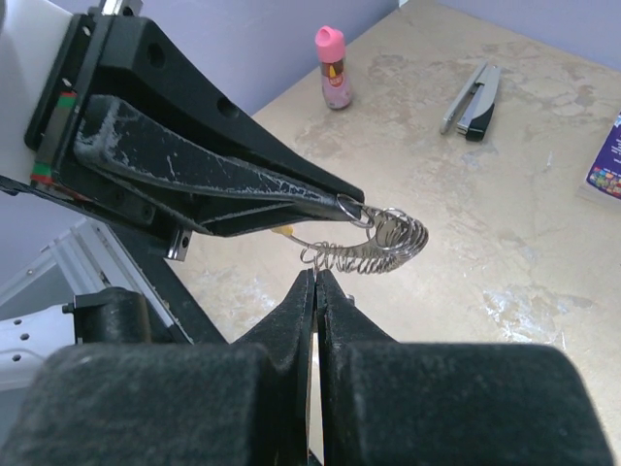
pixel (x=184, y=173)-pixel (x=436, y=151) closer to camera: Pixel (x=184, y=173).
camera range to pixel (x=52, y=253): 59.5 centimeters.
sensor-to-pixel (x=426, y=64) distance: 66.7 centimeters.
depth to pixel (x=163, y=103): 13.2 centimeters.
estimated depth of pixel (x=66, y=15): 12.2 centimeters.
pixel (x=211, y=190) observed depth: 14.5 centimeters.
